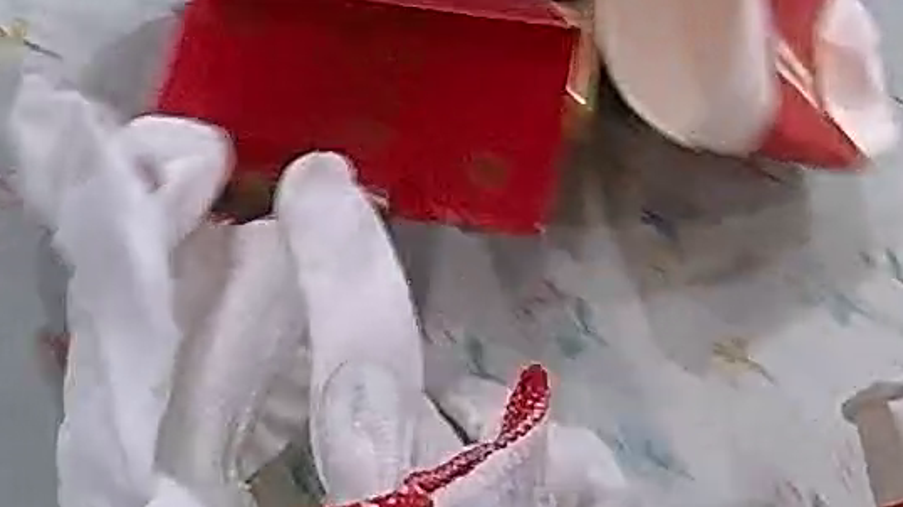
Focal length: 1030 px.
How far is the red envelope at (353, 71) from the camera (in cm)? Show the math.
Real size ≈ 8.5 cm
Endpoints: (179, 30), (572, 124)
Apparent size = √((572 - 179)² + (124 - 30)²) = 404 px
Depth = focal length × real size / apparent size = 1030 × 8.5 / 404 = 21.7 cm
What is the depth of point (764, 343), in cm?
25.8
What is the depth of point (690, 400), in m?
0.245
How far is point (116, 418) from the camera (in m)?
0.154
